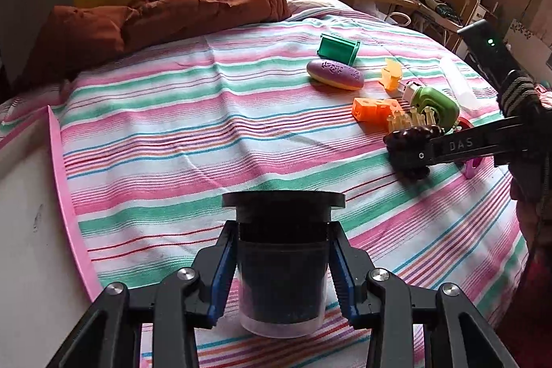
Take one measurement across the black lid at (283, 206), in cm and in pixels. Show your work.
Physical span ≈ 1.2 cm
Edge pixels: (283, 190), (283, 219)
Span in pixels = 219 - 190 = 29 px
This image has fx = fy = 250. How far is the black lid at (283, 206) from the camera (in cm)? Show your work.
Distance from the camera = focal length × physical span / span in pixels = 250 × 1.2 / 29 = 10.3 cm
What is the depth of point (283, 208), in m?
0.097
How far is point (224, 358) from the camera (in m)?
0.108
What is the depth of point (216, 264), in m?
0.082
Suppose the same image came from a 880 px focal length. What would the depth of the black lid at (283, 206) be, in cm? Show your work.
Distance from the camera = focal length × physical span / span in pixels = 880 × 1.2 / 29 = 36.4 cm
